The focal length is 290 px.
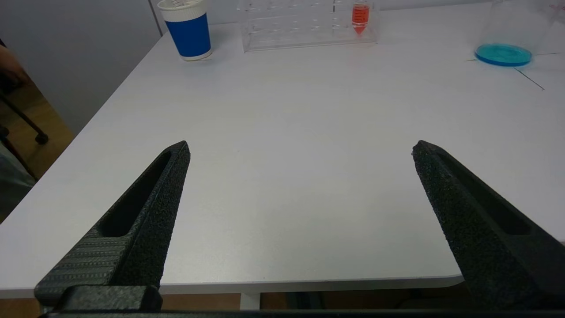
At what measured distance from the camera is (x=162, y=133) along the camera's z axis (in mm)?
363

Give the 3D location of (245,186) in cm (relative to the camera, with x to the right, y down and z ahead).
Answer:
(-3.4, 2.9, 28.4)

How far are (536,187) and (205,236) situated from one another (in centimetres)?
29.7

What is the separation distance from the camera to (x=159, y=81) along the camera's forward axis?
474mm

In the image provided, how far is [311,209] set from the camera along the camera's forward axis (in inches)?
10.07

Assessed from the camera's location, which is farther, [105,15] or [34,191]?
[105,15]

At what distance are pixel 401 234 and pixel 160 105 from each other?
1.177 feet

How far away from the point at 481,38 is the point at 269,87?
356mm

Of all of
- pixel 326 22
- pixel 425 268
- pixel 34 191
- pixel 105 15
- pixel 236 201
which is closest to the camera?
pixel 425 268

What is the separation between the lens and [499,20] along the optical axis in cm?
43.2

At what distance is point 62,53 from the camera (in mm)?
742

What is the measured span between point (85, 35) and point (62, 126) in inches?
59.37

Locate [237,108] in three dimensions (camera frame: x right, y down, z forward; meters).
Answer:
(-0.057, -0.065, 0.388)

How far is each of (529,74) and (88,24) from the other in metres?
0.89

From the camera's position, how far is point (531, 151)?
28.4 cm

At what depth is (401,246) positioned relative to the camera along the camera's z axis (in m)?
0.22

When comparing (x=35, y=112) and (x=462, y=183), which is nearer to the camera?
(x=462, y=183)

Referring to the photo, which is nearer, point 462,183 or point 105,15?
point 462,183

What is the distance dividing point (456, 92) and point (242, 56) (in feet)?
1.15

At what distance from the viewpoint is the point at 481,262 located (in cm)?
7.9

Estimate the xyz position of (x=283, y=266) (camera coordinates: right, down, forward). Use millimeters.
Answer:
(3, 85, 219)

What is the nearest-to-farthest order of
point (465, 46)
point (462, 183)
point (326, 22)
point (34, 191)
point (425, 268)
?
1. point (462, 183)
2. point (425, 268)
3. point (34, 191)
4. point (465, 46)
5. point (326, 22)

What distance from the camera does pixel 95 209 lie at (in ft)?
0.92
